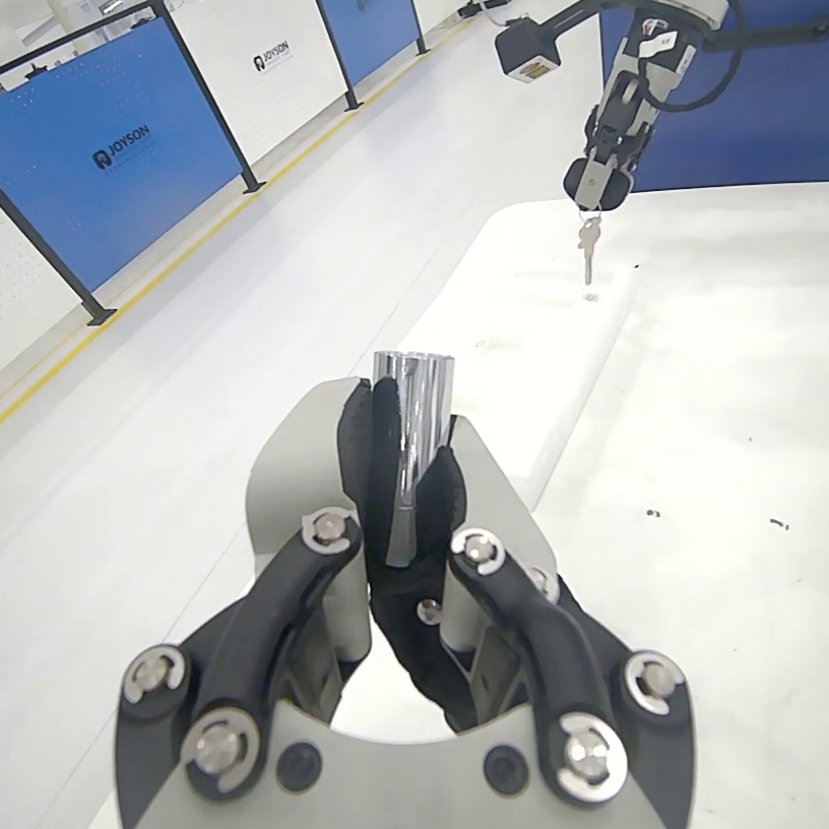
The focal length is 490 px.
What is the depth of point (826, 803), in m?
0.229
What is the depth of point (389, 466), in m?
0.120
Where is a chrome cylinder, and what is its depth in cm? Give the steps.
Position in the image: (422, 378)
Endpoints: (413, 353), (413, 558)
Size in the image = 558 - 353 = 205 px
Actual size ≈ 5.0 cm
Depth = focal length * actual size / size in the image = 490 * 5.0 / 205 = 12.0 cm
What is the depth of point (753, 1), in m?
0.531
